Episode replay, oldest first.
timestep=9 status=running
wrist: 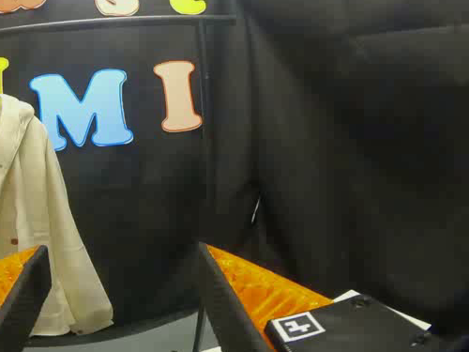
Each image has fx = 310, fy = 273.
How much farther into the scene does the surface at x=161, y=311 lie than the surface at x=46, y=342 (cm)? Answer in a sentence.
The surface at x=161, y=311 is farther from the camera than the surface at x=46, y=342 by 30.5 centimeters.

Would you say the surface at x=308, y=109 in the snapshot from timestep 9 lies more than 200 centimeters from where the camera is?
no

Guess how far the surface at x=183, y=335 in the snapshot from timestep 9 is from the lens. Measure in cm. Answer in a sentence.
Along the camera's viewing axis, the surface at x=183, y=335 in the snapshot from timestep 9 is 122.1 centimeters out.

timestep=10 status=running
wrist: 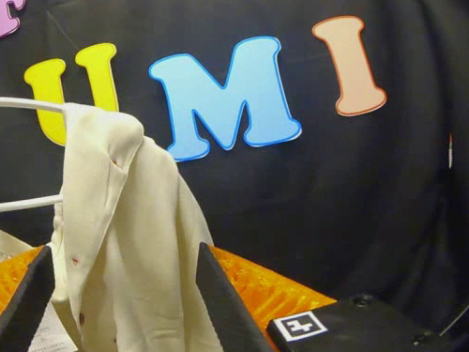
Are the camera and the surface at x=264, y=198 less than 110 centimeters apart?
yes

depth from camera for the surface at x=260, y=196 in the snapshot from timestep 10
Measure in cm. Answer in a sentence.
The surface at x=260, y=196 in the snapshot from timestep 10 appears at a camera distance of 81.4 centimeters.

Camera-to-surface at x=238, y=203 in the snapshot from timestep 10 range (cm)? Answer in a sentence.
Looking through the camera, the surface at x=238, y=203 in the snapshot from timestep 10 is about 81.5 centimeters away.

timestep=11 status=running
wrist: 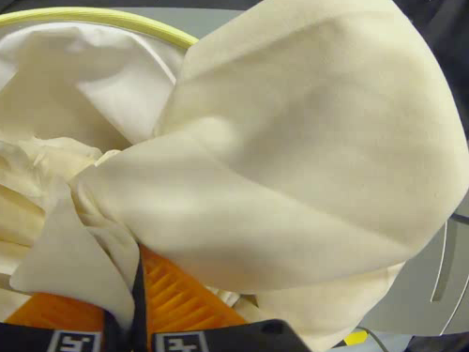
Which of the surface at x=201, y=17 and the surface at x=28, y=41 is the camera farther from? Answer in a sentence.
Comparing the surface at x=28, y=41 and the surface at x=201, y=17, the more distant object is the surface at x=201, y=17.

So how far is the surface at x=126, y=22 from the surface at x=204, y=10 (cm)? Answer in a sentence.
The distance from the surface at x=126, y=22 to the surface at x=204, y=10 is 68.6 centimeters.

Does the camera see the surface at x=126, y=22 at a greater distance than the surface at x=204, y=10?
no

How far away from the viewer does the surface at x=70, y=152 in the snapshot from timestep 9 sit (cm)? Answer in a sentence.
The camera sees the surface at x=70, y=152 in the snapshot from timestep 9 at a depth of 90.7 centimeters.

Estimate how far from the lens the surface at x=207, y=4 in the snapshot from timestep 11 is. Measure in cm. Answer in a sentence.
Seen from the camera, the surface at x=207, y=4 in the snapshot from timestep 11 lies at a depth of 71.7 centimeters.

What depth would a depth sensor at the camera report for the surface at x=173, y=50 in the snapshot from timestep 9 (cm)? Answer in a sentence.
The camera's distance to the surface at x=173, y=50 in the snapshot from timestep 9 comes out to 103.1 centimeters.

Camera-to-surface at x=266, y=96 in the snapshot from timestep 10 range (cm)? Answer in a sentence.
The camera is separated from the surface at x=266, y=96 in the snapshot from timestep 10 by 74.5 centimeters.

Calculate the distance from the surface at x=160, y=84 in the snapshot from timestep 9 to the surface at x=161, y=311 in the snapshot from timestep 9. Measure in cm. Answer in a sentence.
The surface at x=160, y=84 in the snapshot from timestep 9 and the surface at x=161, y=311 in the snapshot from timestep 9 sit about 112.6 centimeters from each other.

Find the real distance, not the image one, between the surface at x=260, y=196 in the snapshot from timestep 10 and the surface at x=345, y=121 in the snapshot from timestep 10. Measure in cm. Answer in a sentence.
The actual distance between the surface at x=260, y=196 in the snapshot from timestep 10 and the surface at x=345, y=121 in the snapshot from timestep 10 is close to 32.3 centimeters.

